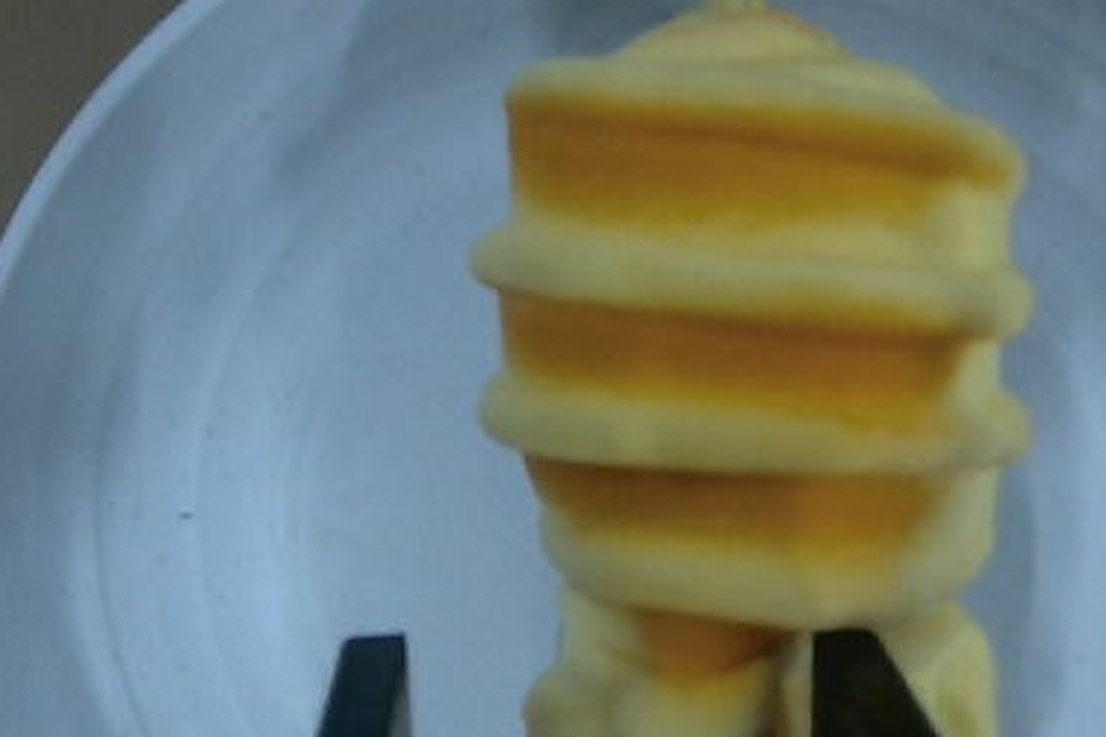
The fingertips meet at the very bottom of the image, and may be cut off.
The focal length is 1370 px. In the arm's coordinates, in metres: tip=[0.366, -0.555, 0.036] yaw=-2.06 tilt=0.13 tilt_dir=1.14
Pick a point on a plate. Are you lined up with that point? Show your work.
Plate: pixel (222, 467)
Spot straight below the gripper: (608, 711)
Error right in the image ≈ -0.059 m
Error up in the image ≈ 0.017 m
Image right, in the arm's axes = (cos(yaw), sin(yaw)) = (cos(-2.06), sin(-2.06)) = (-0.470, -0.883)
Image up, in the arm's axes = (-sin(yaw), cos(yaw)) = (0.883, -0.470)
Move = error right * image right + error up * image up = -0.059 * (-0.470, -0.883) + 0.017 * (0.883, -0.470) = (0.043, 0.044) m
Goal = tip + move = (0.366, -0.555) + (0.043, 0.044) = (0.409, -0.511) m
Length of the move = sqrt(0.043^2 + 0.044^2) = 0.062 m
Lined up (within 0.02 m)? 0.062 >= 0.02, so no
